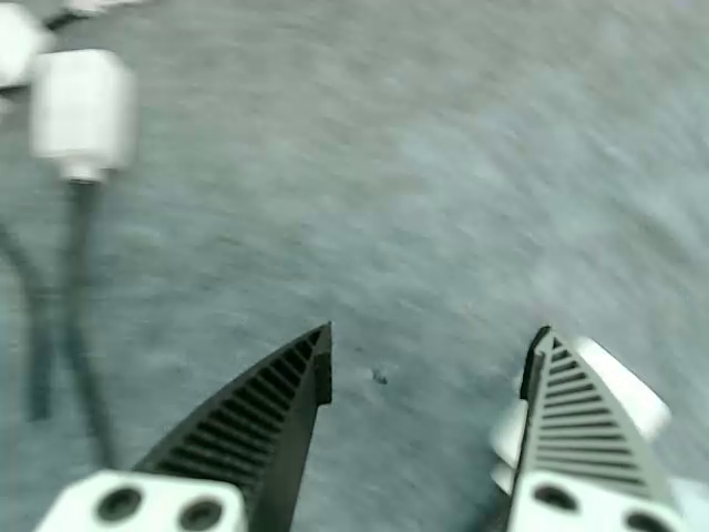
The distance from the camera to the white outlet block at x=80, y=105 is 21.0 centimetres.
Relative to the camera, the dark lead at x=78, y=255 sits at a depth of 21.5 centimetres.
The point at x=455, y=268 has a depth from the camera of 19.8 centimetres.
